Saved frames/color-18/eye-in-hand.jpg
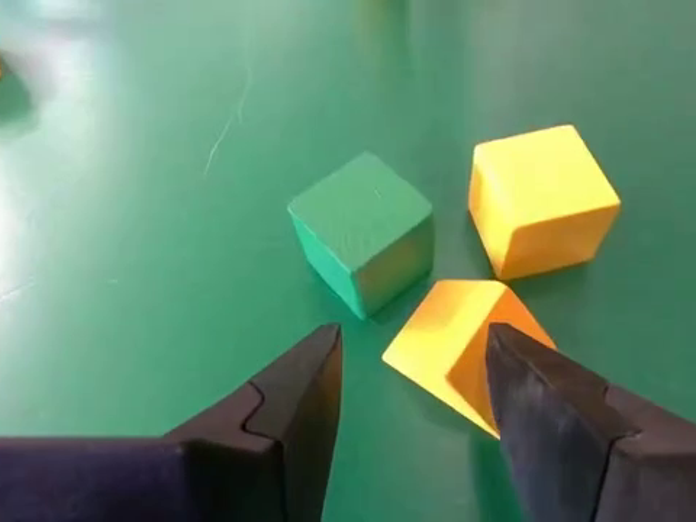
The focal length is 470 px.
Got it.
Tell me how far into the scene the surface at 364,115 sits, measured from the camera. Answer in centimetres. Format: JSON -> {"answer_cm": 18.9}
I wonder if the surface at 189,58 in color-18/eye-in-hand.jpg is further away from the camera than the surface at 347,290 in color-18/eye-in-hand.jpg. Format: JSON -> {"answer": true}
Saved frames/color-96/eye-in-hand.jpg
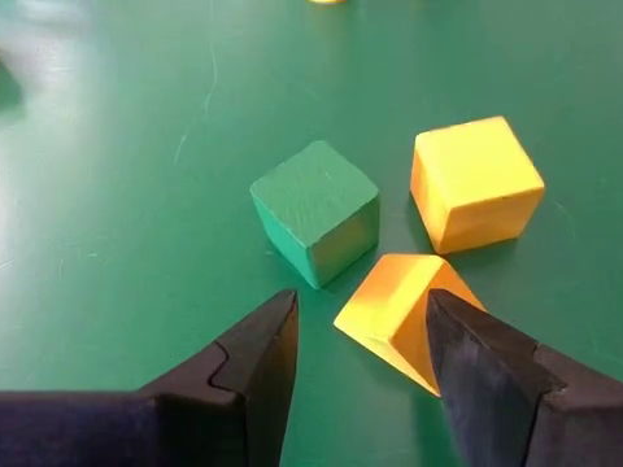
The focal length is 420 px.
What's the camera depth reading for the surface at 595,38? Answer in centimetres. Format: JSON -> {"answer_cm": 19.1}
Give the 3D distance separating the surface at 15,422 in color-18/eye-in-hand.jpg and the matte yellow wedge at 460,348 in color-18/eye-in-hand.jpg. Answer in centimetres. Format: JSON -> {"answer_cm": 13.3}
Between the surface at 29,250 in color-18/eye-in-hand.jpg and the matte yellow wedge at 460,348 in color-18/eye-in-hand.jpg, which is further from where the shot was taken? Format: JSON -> {"answer": "surface at 29,250 in color-18/eye-in-hand.jpg"}
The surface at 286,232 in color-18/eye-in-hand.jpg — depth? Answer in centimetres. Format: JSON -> {"answer_cm": 16.5}
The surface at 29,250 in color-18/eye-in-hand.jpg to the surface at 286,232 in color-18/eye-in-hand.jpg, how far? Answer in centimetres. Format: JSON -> {"answer_cm": 9.7}
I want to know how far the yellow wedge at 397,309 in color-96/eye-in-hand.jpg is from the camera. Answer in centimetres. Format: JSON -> {"answer_cm": 11.4}
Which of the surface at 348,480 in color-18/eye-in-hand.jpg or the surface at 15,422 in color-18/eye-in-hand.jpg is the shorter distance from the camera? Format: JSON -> {"answer": "surface at 348,480 in color-18/eye-in-hand.jpg"}
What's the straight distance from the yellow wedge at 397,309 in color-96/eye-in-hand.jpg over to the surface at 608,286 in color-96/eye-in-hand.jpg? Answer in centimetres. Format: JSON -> {"answer_cm": 7.4}
